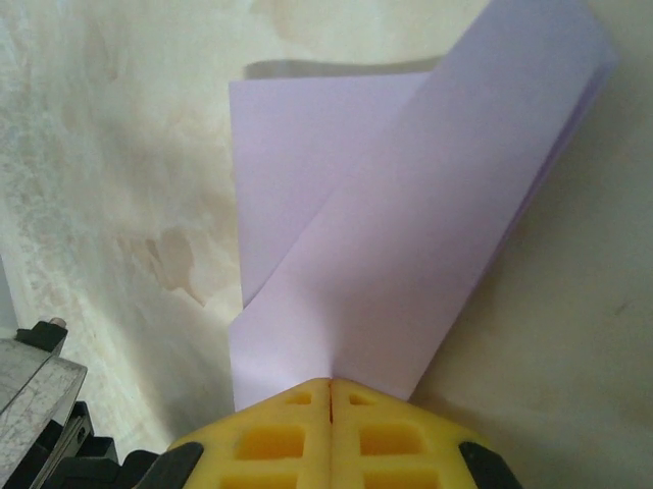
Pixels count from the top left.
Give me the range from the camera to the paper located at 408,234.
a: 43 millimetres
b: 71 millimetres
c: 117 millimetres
b
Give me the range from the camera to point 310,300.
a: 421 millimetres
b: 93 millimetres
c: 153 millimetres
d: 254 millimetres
b
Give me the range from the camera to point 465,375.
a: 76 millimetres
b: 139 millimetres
a
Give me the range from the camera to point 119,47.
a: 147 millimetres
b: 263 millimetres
a
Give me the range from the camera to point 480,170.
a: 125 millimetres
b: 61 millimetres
b
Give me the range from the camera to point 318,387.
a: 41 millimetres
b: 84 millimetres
b
